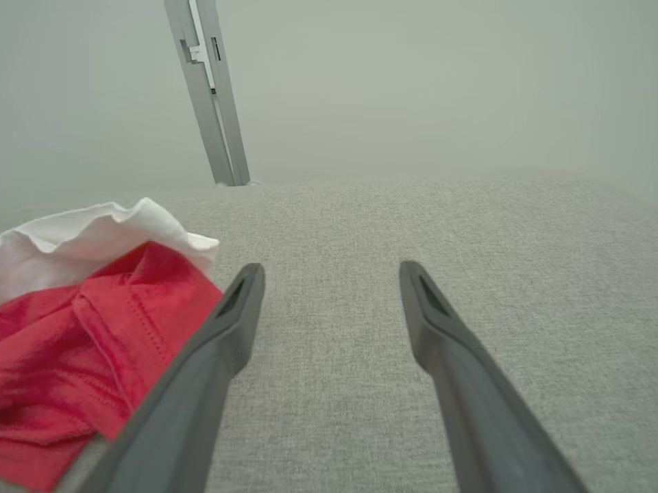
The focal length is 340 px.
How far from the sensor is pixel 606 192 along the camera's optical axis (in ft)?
1.12

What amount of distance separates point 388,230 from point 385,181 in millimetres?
118

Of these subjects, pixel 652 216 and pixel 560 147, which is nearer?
pixel 652 216

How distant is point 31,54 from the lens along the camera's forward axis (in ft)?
1.81

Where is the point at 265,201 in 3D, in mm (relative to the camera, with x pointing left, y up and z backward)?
(65, 47, -351)

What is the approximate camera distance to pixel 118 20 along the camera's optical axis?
0.53m

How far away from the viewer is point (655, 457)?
0.463ft

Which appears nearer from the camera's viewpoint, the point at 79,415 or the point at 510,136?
the point at 79,415

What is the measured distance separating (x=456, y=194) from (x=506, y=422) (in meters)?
0.31

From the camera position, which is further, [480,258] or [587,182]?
[587,182]

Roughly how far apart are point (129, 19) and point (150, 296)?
23.66 inches

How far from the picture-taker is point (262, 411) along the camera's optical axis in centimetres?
16.5

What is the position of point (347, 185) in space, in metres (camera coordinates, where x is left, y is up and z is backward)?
(-0.021, 0.068, -0.380)

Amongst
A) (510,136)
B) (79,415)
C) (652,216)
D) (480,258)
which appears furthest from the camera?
(510,136)

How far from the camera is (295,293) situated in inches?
9.00

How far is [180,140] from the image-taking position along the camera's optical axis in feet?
2.12

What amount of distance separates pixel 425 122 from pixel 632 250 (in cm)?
44.5

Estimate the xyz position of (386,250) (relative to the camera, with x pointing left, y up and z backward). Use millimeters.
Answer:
(-45, -3, -264)

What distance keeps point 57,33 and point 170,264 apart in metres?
0.65

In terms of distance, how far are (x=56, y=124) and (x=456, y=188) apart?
0.73 meters

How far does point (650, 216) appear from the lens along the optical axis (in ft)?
0.99

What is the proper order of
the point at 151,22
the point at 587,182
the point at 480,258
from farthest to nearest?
the point at 151,22 > the point at 587,182 > the point at 480,258

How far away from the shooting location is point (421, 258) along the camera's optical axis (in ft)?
0.84
